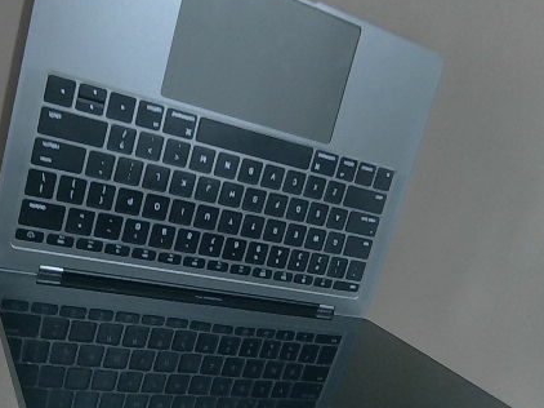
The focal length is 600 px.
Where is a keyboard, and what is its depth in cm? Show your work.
Pixel: (136, 178)
Edge pixels: (190, 269), (221, 122)
Span in pixels = √((221 - 190)² + (269 - 122)²) = 150 px
True span ≈ 10.1 cm
Distance = focal length × true span / span in pixels = 600 × 10.1 / 150 = 40.4 cm
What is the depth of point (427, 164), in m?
0.489
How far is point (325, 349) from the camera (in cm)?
38.2
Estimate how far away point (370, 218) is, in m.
0.468
